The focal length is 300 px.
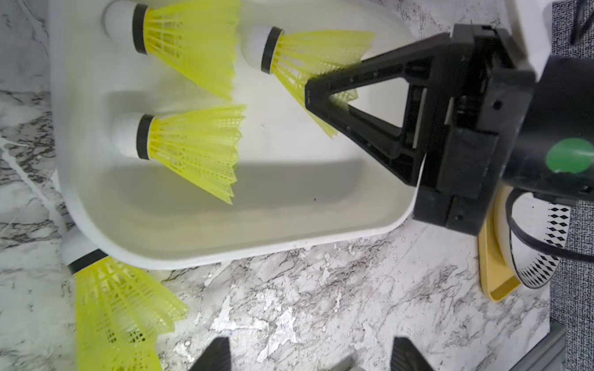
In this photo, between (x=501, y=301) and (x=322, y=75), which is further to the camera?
(x=501, y=301)

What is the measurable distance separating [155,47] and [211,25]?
3.7 cm

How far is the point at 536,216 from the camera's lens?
1.568 feet

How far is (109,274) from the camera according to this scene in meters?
0.174

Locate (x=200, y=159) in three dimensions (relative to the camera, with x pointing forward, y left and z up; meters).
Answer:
(0.180, 0.058, 0.014)

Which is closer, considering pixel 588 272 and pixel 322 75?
pixel 322 75

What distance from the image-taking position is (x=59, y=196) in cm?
18.3

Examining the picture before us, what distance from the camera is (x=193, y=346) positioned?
0.229 metres

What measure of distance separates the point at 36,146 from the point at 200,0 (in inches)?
4.98

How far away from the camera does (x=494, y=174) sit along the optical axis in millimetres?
109

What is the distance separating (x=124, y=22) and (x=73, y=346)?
19.1cm

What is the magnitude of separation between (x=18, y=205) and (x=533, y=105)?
25.8 cm

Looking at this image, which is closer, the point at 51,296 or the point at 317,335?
the point at 51,296

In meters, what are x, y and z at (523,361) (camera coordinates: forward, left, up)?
(0.522, -0.408, -0.295)

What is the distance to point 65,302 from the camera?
18.8 cm

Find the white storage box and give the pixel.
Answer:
(239, 235)

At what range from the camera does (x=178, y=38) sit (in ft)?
0.596

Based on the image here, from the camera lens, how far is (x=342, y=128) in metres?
0.159
